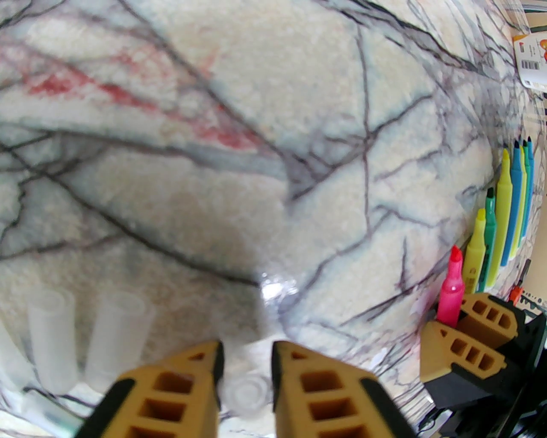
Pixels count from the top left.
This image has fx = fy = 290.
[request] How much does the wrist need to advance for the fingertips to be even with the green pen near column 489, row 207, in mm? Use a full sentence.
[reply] Counting only the direction the gripper points, the green pen near column 489, row 207 is ahead of the jaw tips by 53 mm.
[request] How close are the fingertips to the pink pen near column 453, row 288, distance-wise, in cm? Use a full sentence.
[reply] The Euclidean distance from the gripper fingertips to the pink pen near column 453, row 288 is 11.7 cm.
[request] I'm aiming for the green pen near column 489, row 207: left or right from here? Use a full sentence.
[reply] With the gripper as reference, the green pen near column 489, row 207 sits to the right.
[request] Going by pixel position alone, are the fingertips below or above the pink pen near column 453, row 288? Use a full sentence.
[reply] In the photo, the fingertips are below the pink pen near column 453, row 288.
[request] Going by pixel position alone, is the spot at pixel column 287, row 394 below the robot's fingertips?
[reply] Yes.
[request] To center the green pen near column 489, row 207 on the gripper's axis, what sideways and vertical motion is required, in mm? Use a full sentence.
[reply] The alignment correction needed for the green pen near column 489, row 207 in the end effector's frame is 168 mm to the right and 22 mm up.
